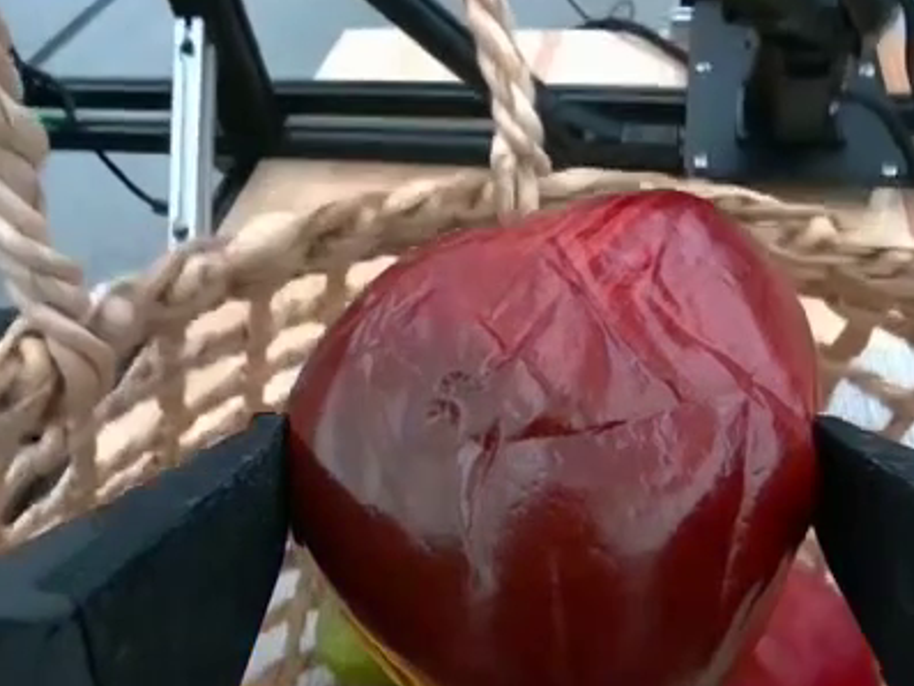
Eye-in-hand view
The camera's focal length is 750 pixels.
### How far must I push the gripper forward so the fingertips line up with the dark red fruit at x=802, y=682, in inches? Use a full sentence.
Moving straight along its axis, the tool tip reaches the level of the dark red fruit at x=802, y=682 after 2.2 inches.

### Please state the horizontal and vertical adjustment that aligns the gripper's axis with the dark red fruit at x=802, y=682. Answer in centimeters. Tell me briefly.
Move the gripper 7.3 centimeters right and 10.6 centimeters down.

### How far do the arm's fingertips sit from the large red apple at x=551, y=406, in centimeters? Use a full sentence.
Distance from the claw tips to the large red apple at x=551, y=406 is estimated at 2.5 centimeters.

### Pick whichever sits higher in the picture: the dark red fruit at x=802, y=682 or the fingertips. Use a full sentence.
The fingertips are higher in the picture.

